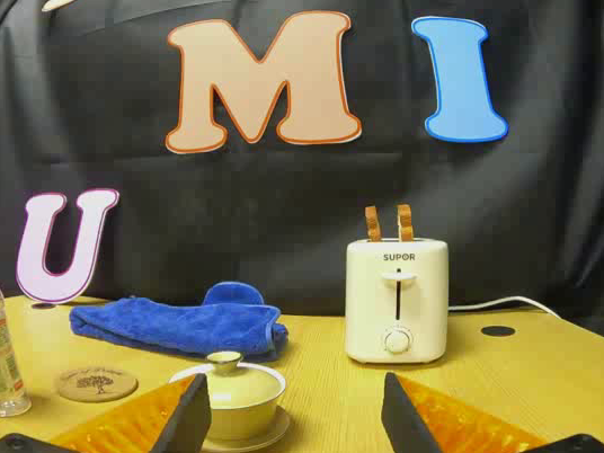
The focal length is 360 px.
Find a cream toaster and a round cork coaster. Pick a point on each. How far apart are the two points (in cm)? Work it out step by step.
Cream toaster: pixel (396, 301), depth: about 40.6 cm
Round cork coaster: pixel (97, 383), depth: about 31.4 cm
Offset across the image: about 34.5 cm
Depth offset = 40.6 - 31.4 = 9.2 cm
Distance = sqrt(offset across the image^2 + depth offset^2) = sqrt(34.5^2 + 9.2^2) = 35.7 cm
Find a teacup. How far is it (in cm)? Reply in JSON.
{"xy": [239, 397], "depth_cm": 22.1}
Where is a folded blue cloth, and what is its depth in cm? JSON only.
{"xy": [179, 323], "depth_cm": 49.0}
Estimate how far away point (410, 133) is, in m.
0.638
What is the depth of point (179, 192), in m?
0.701
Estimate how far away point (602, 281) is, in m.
0.532
